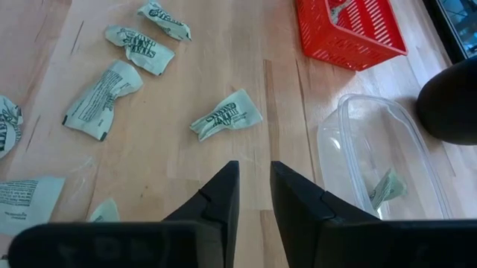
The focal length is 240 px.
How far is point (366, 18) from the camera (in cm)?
32.3
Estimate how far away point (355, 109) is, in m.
0.285
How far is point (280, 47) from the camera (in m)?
0.277
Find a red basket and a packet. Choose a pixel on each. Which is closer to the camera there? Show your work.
Red basket: pixel (358, 43), depth ≈ 25.7 cm
Packet: pixel (235, 115), depth ≈ 20.4 cm
Compare the depths: 20.4 < 25.7
Closer to the camera: packet
